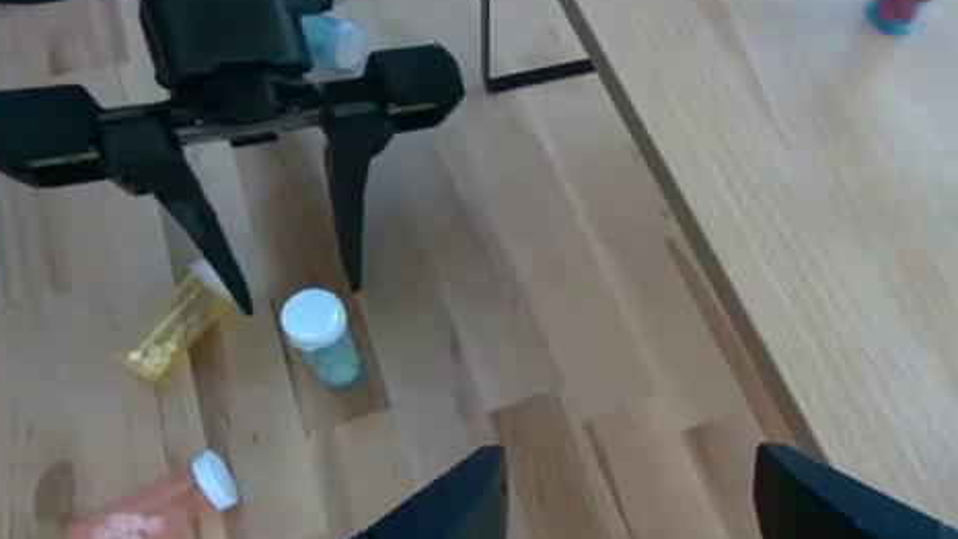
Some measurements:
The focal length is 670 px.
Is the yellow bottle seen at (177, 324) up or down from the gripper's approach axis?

down

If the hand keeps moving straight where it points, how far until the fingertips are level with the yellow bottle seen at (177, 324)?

8.7 in

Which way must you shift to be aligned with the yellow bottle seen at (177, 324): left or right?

left

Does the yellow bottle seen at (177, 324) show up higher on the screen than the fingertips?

yes

